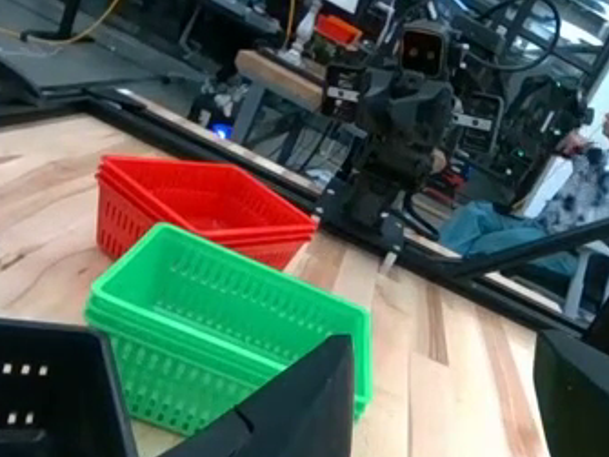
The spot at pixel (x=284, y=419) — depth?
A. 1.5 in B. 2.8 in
B.
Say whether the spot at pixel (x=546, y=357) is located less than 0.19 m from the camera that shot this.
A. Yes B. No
A.
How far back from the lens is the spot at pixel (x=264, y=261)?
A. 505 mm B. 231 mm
A.
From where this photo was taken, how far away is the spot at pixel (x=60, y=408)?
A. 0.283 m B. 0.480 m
A.
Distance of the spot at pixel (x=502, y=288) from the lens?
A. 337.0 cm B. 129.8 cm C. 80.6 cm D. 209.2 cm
C.
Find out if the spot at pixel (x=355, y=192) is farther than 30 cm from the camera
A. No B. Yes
B.
